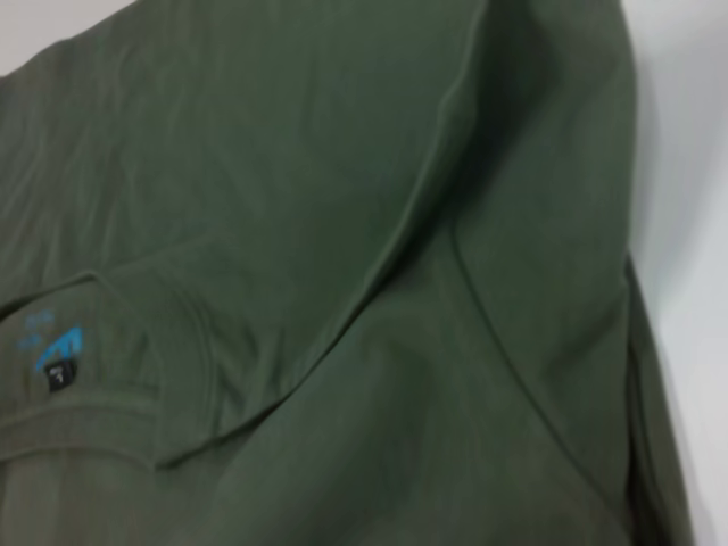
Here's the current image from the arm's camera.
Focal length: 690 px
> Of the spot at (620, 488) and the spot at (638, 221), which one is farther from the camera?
the spot at (638, 221)
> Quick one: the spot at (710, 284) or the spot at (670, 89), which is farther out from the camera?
the spot at (670, 89)
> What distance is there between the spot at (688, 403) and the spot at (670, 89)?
approx. 11 cm
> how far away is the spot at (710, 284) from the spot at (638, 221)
approx. 3 cm
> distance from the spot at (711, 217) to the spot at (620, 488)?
approx. 9 cm
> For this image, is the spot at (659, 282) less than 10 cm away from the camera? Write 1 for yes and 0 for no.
0
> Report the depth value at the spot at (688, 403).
approx. 20 cm
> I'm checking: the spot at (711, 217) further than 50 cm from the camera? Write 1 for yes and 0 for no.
0
